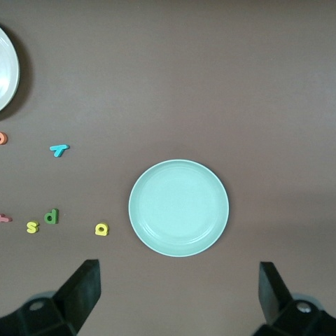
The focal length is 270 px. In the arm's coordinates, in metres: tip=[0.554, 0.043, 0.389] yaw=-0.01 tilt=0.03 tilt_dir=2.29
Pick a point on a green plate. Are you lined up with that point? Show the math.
Green plate: pixel (179, 208)
Going straight down, the gripper lands at: (196, 180)
Offset right in the image ≈ -0.036 m
Offset up in the image ≈ -0.056 m
Image right, in the arm's axes = (cos(yaw), sin(yaw)) = (cos(-0.01), sin(-0.01)) = (1.000, -0.010)
Image up, in the arm's axes = (-sin(yaw), cos(yaw)) = (0.010, 1.000)
Move = offset right × image right + offset up × image up = -0.036 × (1.000, -0.010) + (-0.056) × (0.010, 1.000) = (-0.037, -0.056) m
New position = tip + move = (0.554, 0.043) + (-0.037, -0.056) = (0.517, -0.013) m
Length of the move = √((-0.037)² + (-0.056)²) = 0.067 m
Lined up (within 0.02 m)? 0.067 ≥ 0.02, so no
